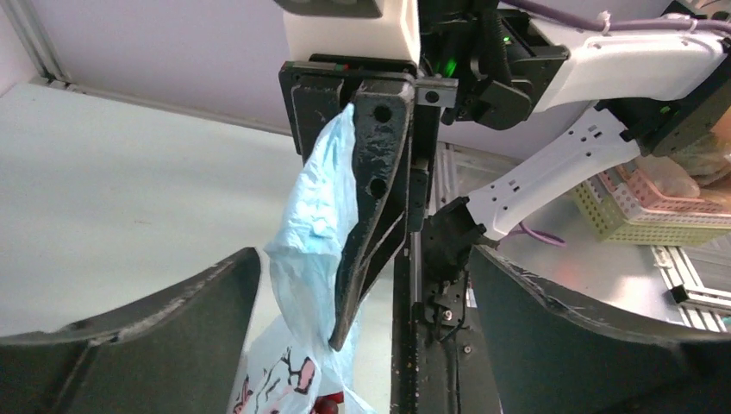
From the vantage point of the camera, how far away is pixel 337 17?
0.499ft

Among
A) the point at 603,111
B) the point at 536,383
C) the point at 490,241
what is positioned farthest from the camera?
the point at 490,241

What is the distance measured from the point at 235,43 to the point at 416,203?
1.976ft

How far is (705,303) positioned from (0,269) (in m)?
1.106

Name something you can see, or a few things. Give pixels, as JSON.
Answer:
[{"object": "red fruit", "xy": [332, 404]}]

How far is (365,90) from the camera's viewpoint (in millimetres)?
149

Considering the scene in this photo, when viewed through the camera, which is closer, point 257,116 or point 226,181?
point 226,181

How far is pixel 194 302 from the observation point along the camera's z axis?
93mm

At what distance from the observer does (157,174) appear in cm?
60.4

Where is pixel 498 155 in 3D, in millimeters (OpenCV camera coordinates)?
(291, -116, 825)

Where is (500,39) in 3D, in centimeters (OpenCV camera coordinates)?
(8.1, -10.3, 22.6)

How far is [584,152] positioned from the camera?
41.1 centimetres

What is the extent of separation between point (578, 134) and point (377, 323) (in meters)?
0.360

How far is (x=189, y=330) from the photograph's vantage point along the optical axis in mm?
90

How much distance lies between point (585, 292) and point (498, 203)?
1.068 feet

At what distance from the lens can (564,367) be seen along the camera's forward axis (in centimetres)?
7.9

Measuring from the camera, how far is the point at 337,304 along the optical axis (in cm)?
16.5

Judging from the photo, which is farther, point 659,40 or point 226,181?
point 226,181
